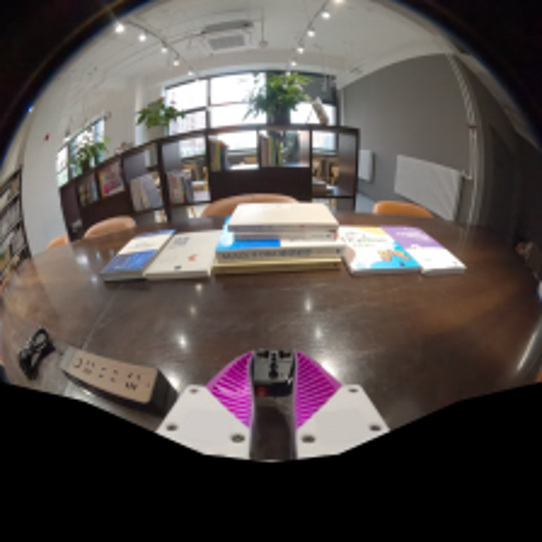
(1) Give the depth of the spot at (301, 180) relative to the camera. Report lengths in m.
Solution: 1.452 m from the camera.
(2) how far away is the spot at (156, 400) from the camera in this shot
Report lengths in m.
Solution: Around 0.181 m.
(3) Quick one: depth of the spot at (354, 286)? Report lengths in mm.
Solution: I'd estimate 386 mm.
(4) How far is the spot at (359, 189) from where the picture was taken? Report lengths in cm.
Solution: Maybe 476.4 cm.
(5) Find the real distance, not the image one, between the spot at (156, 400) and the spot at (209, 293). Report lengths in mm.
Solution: Straight line: 229 mm.
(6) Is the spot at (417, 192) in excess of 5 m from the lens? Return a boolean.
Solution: False
